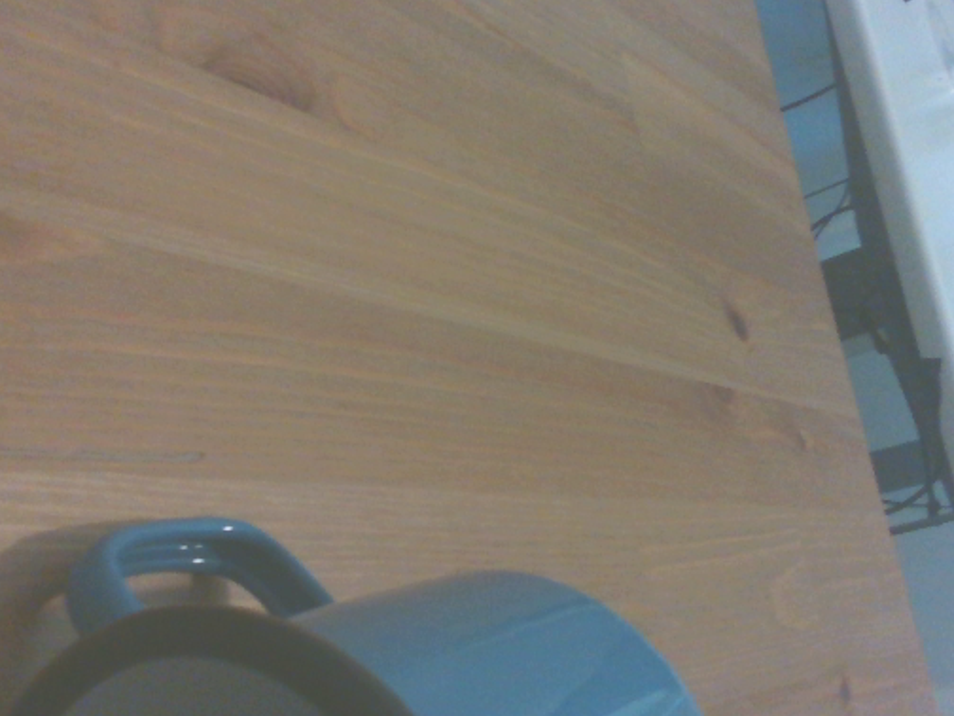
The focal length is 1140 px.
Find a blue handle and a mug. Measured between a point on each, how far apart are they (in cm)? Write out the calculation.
Blue handle: pixel (237, 552), depth ≈ 20.6 cm
Mug: pixel (485, 694), depth ≈ 14.2 cm
Offset in the image plane ≈ 4.4 cm
Depth offset = 20.6 - 14.2 = 6.4 cm
Total distance = √(offset in the image plane² + depth offset²) = √(4.4² + 6.4²) = 7.8 cm
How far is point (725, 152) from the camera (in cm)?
50.8
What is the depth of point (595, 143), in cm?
40.2
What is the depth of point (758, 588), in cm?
40.4
